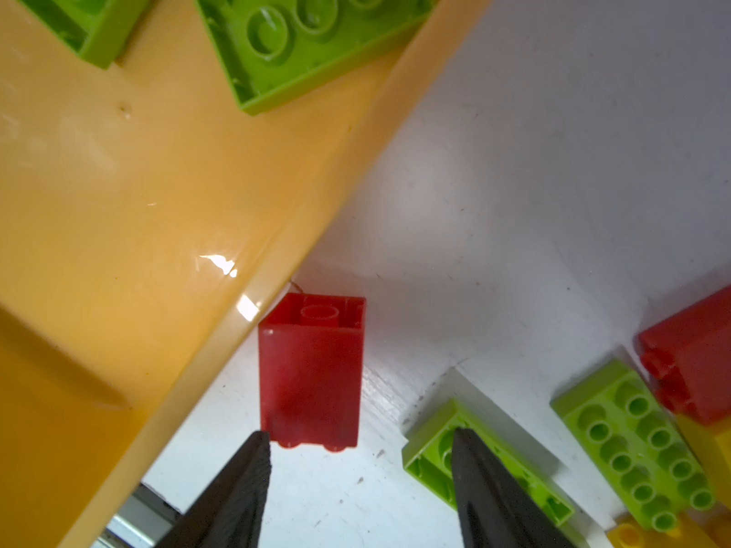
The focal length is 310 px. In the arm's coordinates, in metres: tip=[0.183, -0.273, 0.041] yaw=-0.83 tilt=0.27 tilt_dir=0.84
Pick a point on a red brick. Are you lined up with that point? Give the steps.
Red brick: pixel (312, 370)
Where the gripper would land: (361, 435)
Gap right in the image ≈ -0.014 m
Gap up in the image ≈ 0.021 m
Image right, in the arm's axes = (cos(yaw), sin(yaw)) = (cos(-0.83), sin(-0.83)) = (0.675, -0.738)
Image up, in the arm's axes = (-sin(yaw), cos(yaw)) = (0.738, 0.675)
Move = gap right × image right + gap up × image up = -0.014 × (0.675, -0.738) + 0.021 × (0.738, 0.675) = (0.006, 0.025) m
Goal = tip + move = (0.183, -0.273) + (0.006, 0.025) = (0.189, -0.248) m
Length of the move = √(0.006² + 0.025²) = 0.026 m
Lined up (within 0.02 m)? 0.026 ≥ 0.02, so no
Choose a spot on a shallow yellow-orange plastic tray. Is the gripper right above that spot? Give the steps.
Shallow yellow-orange plastic tray: pixel (72, 213)
Where the gripper would land: (361, 435)
Gap right in the image ≈ -0.109 m
Gap up in the image ≈ 0.064 m
Image right, in the arm's axes = (cos(yaw), sin(yaw)) = (cos(-0.83), sin(-0.83)) = (0.675, -0.738)
Image up, in the arm's axes = (-sin(yaw), cos(yaw)) = (0.738, 0.675)
Move = gap right × image right + gap up × image up = -0.109 × (0.675, -0.738) + 0.064 × (0.738, 0.675) = (-0.026, 0.124) m
Goal = tip + move = (0.183, -0.273) + (-0.026, 0.124) = (0.157, -0.149) m
Length of the move = √((-0.026)² + 0.124²) = 0.127 m
Lined up (within 0.02 m)? 0.127 ≥ 0.02, so no
